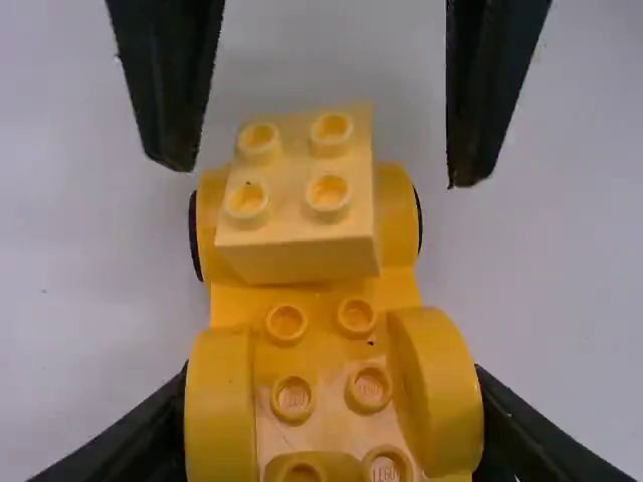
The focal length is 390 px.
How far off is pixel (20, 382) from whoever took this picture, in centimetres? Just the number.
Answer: 9.7
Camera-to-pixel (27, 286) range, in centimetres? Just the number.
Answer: 11.0
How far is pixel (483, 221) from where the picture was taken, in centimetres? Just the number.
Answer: 13.7
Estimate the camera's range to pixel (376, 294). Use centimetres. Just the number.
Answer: 9.0
